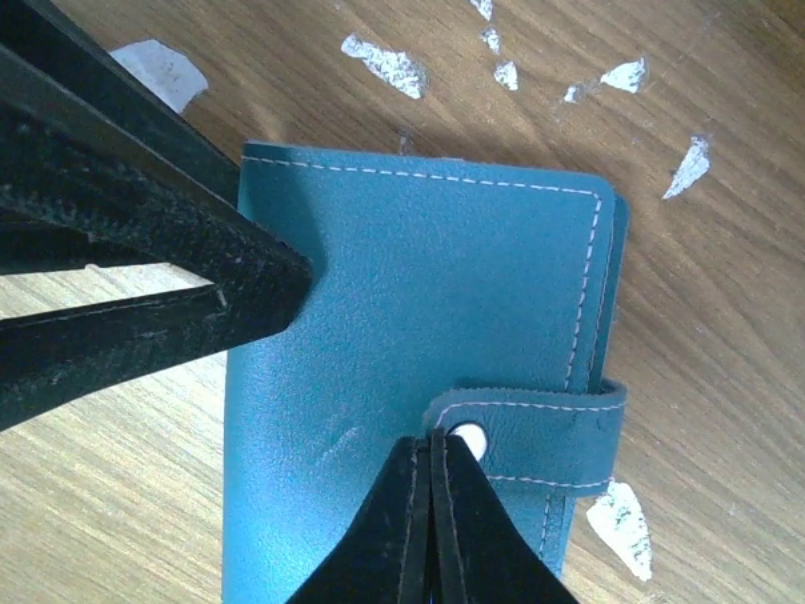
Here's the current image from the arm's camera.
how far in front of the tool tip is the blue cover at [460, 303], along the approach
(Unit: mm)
approx. 15mm
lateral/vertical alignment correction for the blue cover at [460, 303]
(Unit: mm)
right by 5mm, then up by 26mm
